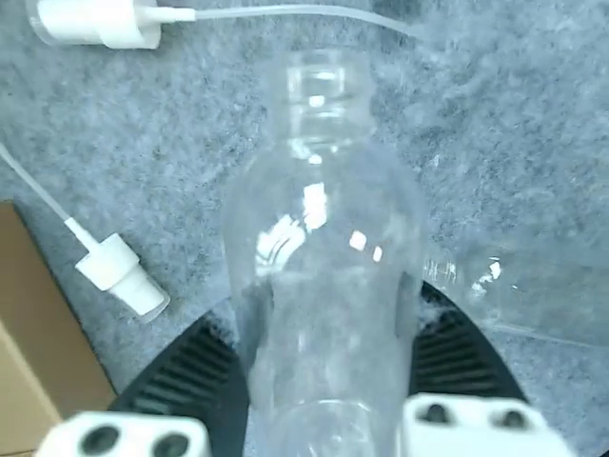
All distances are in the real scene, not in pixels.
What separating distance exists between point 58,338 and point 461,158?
0.644 ft

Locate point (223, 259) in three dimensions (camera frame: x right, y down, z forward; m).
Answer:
(-0.039, 0.016, 0.204)

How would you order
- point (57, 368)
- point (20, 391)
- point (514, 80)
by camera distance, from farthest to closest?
point (20, 391) → point (57, 368) → point (514, 80)

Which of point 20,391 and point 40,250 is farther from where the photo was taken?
point 20,391

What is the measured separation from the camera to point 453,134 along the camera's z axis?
17.3 cm

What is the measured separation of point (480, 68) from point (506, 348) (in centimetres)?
13.3

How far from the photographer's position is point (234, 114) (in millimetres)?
176

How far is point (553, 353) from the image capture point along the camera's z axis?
0.690 feet

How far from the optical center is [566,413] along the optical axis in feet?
0.733

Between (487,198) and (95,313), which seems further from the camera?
(95,313)

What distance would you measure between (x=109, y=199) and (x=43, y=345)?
70 mm

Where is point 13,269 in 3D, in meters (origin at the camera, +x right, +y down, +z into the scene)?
(-0.124, 0.018, 0.183)

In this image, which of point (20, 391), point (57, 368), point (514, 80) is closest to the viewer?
point (514, 80)

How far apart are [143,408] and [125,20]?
5.17 inches

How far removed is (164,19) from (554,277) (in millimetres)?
196

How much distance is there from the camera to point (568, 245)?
0.617ft

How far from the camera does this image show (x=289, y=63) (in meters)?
0.166

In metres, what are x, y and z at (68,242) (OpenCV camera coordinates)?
(-0.112, 0.008, 0.206)

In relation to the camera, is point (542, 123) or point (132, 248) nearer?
point (542, 123)

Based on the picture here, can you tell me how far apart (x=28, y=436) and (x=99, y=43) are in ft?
0.771

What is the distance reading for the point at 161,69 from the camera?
172 mm

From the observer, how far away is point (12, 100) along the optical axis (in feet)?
0.595

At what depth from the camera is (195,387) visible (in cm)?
9.2
